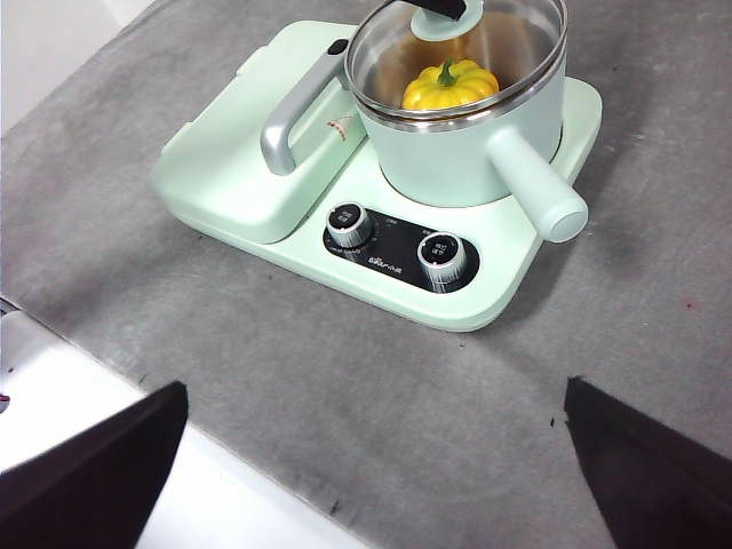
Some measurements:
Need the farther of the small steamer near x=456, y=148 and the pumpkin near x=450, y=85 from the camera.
The pumpkin
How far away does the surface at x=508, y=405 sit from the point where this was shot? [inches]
14.4 inches
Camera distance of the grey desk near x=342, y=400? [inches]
15.8 inches
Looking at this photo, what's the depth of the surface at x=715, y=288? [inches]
14.8 inches
